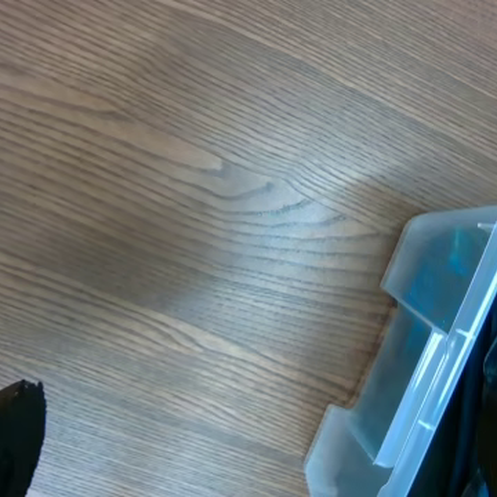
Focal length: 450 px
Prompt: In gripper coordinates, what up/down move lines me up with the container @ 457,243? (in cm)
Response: It's 4.5 cm down in the gripper's frame.

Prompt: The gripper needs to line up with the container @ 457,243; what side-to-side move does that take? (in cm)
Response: About 12.2 cm to the right.

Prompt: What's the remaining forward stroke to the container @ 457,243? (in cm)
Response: 17.8 cm.

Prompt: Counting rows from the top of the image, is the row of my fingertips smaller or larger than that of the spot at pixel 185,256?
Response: The row number is larger for the fingertips.

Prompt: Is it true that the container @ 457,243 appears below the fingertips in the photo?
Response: No.

